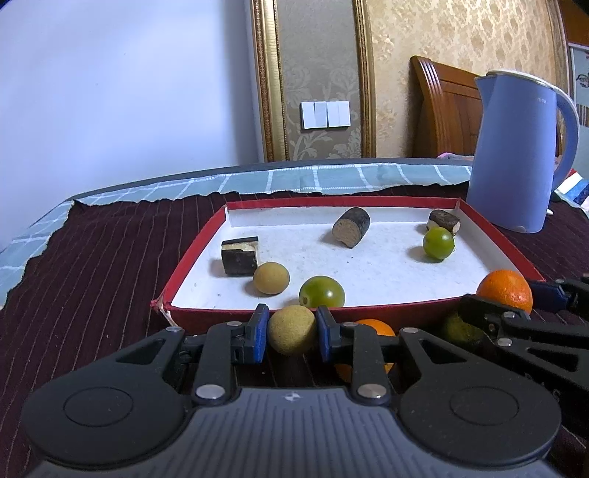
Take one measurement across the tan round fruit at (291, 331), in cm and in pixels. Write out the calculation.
Real span ≈ 2.5 cm
Edge pixels: (290, 305), (293, 355)
Apparent span = √((293 − 290)² + (355 − 305)²) = 50 px
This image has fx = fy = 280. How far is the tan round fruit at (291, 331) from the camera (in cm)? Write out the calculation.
Depth = focal length × real span / apparent span = 280 × 2.5 / 50 = 14.0 cm
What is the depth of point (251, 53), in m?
0.704
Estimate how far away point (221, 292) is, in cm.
24.3
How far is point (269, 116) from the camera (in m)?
0.771
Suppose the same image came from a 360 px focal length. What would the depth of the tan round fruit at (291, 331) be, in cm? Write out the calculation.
Depth = focal length × real span / apparent span = 360 × 2.5 / 50 = 18.0 cm
